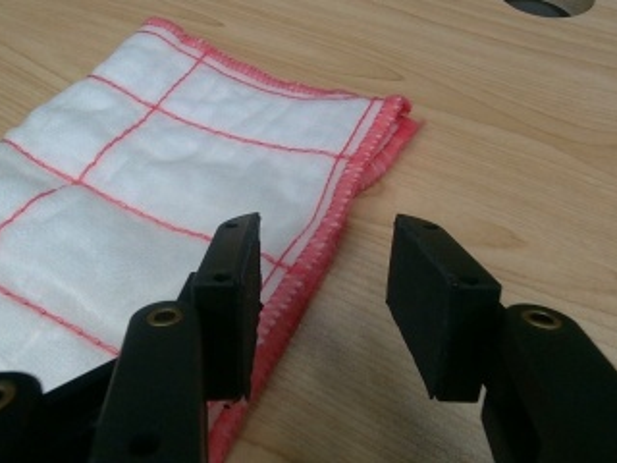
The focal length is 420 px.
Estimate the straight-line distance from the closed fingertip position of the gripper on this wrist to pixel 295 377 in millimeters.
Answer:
39

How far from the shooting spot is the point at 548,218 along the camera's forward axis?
6.14 inches

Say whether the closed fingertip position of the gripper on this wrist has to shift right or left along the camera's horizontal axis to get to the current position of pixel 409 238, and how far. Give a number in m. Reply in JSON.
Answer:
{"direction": "right", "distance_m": 0.018}

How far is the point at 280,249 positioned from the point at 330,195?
26 millimetres

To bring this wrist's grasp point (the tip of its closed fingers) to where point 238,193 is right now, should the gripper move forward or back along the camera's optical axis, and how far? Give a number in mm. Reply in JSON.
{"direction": "forward", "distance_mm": 32}

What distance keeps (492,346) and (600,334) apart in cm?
8.8

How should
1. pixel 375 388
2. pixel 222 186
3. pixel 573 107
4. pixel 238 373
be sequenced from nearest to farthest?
pixel 238 373
pixel 375 388
pixel 222 186
pixel 573 107

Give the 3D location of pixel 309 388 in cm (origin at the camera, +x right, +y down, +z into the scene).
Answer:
(0.0, 4.6, 12.3)

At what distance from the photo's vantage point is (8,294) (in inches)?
4.52

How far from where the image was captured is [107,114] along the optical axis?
0.530 ft

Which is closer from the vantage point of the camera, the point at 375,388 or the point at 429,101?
the point at 375,388

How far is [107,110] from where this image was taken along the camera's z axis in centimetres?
16.3

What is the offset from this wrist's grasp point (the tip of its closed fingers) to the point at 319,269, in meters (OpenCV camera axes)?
(0.001, 0.006, 0.024)

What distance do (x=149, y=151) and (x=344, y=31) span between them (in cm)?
12.3

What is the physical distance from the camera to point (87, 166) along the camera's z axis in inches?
5.80

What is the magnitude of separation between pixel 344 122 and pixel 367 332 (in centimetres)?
7.9

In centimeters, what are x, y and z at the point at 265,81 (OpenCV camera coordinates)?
(-1.9, -6.6, 18.4)

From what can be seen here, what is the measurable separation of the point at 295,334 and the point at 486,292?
0.07 meters

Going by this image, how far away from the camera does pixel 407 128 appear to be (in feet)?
0.57

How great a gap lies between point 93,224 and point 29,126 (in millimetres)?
61

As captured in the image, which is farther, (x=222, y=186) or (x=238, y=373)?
(x=222, y=186)

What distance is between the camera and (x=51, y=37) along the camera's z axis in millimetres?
212

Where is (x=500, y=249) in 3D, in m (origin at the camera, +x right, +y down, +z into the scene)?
(0.066, 0.006, 0.149)

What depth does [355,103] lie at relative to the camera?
0.17 m

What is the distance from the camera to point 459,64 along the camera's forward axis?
20.2 centimetres

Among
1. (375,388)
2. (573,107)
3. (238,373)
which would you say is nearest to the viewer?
(238,373)
